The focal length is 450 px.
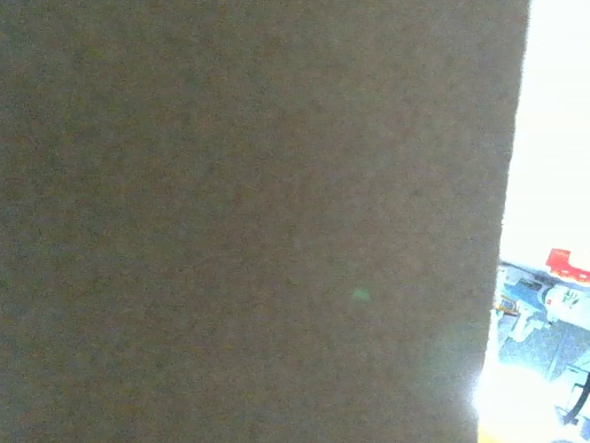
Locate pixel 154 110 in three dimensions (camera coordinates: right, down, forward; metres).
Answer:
(-0.015, -0.012, 0.047)

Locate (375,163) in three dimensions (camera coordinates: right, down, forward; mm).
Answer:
(9, -6, 51)

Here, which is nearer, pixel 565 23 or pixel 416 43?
pixel 416 43

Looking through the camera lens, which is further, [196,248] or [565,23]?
[565,23]

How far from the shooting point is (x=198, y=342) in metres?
0.05

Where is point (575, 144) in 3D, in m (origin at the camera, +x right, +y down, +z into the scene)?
(0.101, -0.028, 0.169)

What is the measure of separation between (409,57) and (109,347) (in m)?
0.05

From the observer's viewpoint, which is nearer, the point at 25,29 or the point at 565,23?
the point at 25,29

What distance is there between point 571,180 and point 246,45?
218mm

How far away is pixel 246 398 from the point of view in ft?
0.18

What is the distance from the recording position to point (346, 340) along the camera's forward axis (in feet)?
0.18

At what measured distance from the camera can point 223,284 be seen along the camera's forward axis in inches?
2.02

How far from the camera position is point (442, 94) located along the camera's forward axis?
0.05 m

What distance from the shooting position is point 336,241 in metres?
0.05

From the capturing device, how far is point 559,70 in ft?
0.40

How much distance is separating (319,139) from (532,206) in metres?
0.30

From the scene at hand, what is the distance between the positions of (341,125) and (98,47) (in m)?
0.03

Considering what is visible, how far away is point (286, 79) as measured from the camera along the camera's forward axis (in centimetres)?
4.8

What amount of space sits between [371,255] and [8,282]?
4.1 cm

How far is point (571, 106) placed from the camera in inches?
5.52
